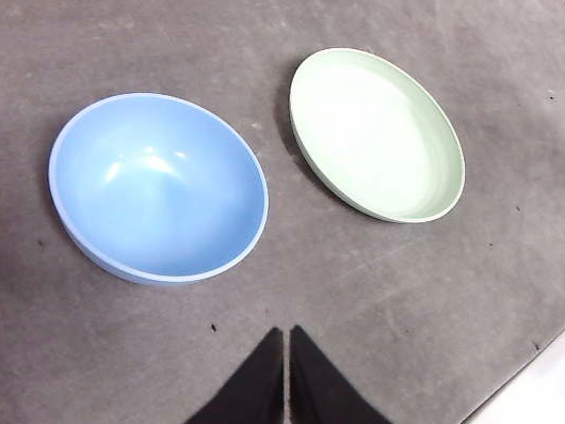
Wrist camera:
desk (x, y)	(450, 289)
